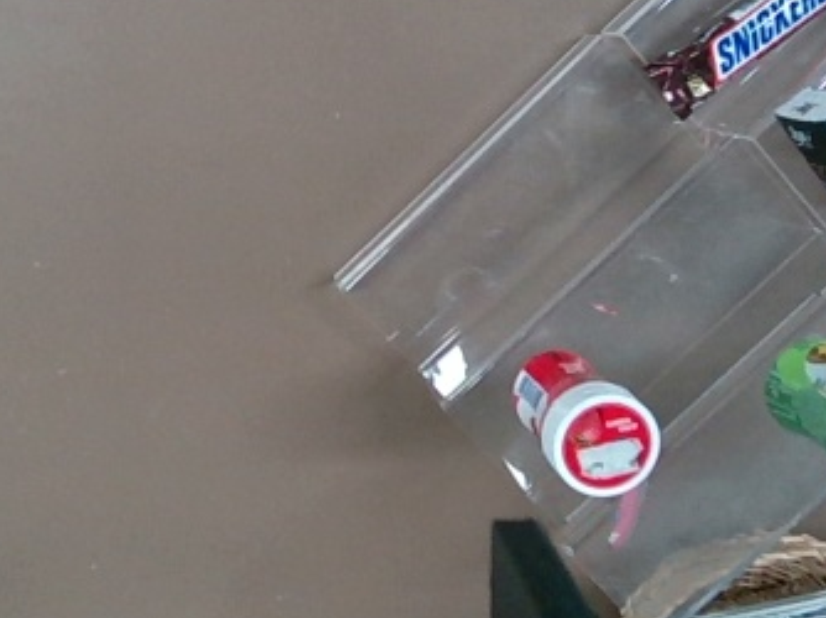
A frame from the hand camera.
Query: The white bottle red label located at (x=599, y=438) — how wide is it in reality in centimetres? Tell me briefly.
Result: Roughly 4.6cm.
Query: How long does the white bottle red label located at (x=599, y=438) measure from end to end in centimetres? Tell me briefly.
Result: Around 8.1cm, longest side.
